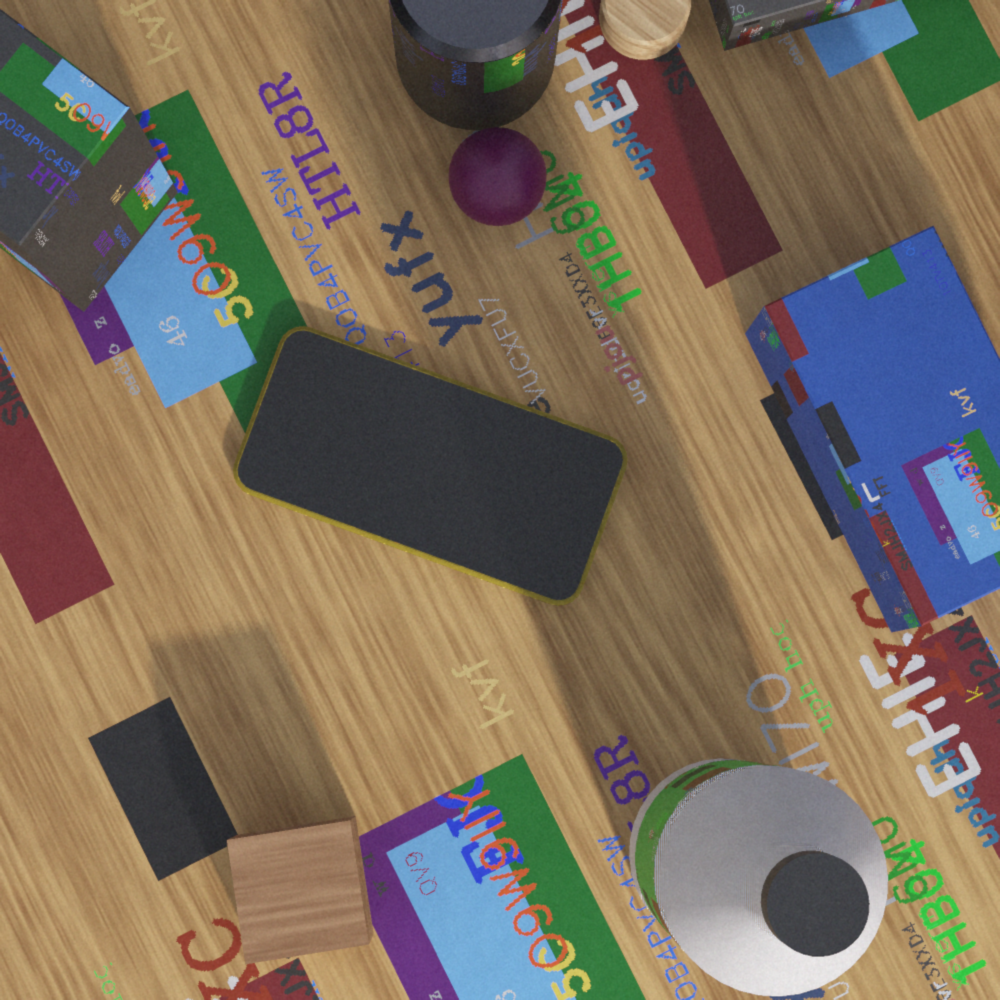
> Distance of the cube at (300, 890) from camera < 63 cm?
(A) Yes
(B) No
(B)
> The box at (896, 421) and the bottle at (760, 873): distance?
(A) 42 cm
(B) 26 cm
(B)
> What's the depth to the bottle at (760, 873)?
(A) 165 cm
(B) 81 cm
(B)
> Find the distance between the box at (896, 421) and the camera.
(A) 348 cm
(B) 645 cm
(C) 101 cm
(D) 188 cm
(C)
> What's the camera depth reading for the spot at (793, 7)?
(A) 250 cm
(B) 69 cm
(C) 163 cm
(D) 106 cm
(D)
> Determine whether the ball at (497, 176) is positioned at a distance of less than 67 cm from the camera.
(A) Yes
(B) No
(B)
